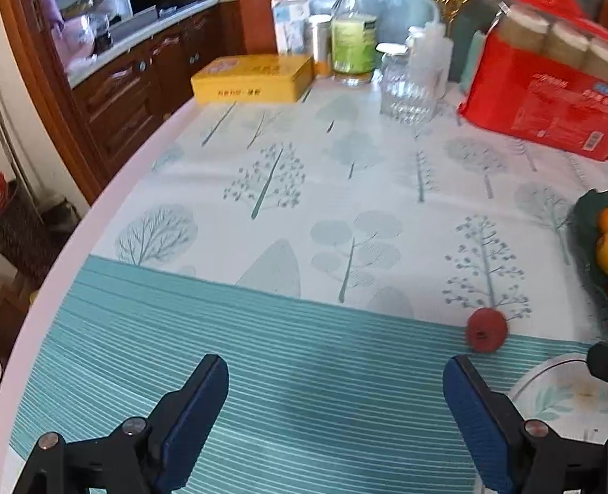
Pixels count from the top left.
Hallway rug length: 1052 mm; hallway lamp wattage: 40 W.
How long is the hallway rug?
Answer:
1052 mm
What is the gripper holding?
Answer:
The gripper isn't holding anything.
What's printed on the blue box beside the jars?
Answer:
The box near the jars is yellow, not blue, and its printing is too unclear to read.
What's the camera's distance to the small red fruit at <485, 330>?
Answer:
20.0 centimetres.
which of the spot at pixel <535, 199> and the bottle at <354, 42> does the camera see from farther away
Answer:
The bottle at <354, 42>.
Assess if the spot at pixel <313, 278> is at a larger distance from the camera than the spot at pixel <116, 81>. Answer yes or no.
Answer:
No.
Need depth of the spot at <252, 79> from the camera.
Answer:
45.3 centimetres.
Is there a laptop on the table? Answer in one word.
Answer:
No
